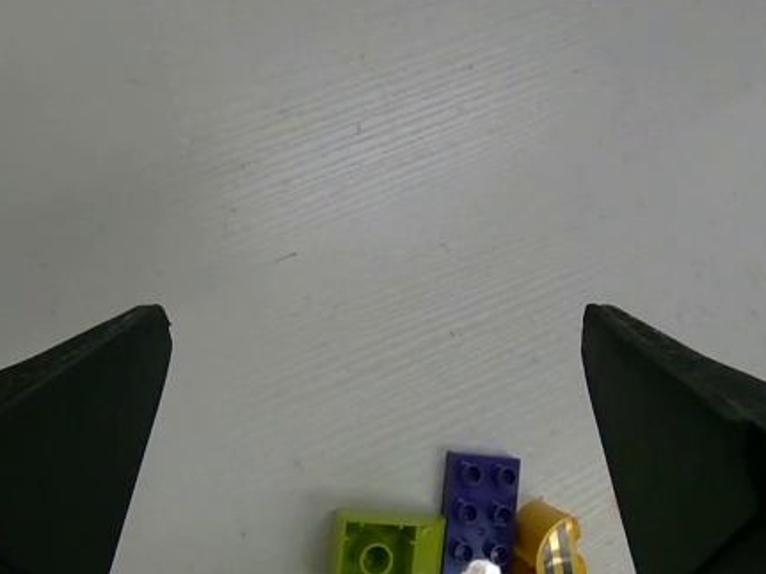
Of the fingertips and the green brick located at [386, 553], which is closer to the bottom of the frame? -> the green brick located at [386, 553]
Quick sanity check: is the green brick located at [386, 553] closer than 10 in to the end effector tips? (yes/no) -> yes
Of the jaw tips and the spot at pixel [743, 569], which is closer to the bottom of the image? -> the spot at pixel [743, 569]
